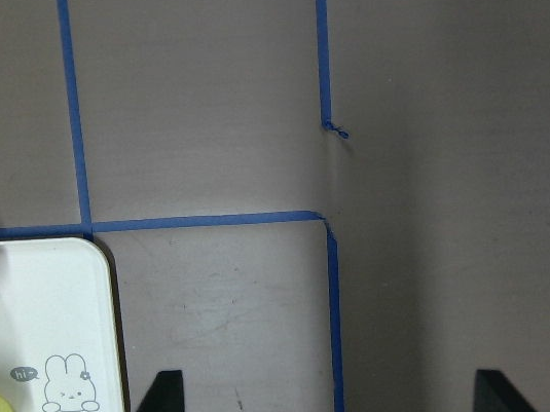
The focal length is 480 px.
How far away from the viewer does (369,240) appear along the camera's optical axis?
465mm

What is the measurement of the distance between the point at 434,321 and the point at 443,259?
0.06 meters

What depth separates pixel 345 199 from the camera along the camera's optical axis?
0.46 metres

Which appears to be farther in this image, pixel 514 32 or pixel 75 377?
pixel 75 377

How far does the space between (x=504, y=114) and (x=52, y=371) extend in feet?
1.69

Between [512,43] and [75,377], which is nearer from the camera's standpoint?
[512,43]

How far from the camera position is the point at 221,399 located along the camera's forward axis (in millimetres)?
493

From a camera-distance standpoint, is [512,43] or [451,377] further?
[451,377]

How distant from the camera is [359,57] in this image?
1.455 ft

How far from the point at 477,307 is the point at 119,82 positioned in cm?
41.1

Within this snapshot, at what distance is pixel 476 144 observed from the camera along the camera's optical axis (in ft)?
1.47

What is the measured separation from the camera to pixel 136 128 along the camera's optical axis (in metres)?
0.46

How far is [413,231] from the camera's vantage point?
461 millimetres

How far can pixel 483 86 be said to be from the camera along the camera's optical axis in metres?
0.44

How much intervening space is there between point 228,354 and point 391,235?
0.667 ft

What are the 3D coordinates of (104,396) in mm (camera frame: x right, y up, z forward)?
(-175, -195, 496)

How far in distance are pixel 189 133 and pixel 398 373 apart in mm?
318

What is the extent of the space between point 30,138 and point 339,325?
0.35 metres

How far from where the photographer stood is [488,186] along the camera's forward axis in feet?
1.48

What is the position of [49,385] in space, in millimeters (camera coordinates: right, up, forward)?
(-231, -185, 498)

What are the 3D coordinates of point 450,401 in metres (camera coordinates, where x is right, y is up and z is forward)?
(0.180, -0.201, 0.481)
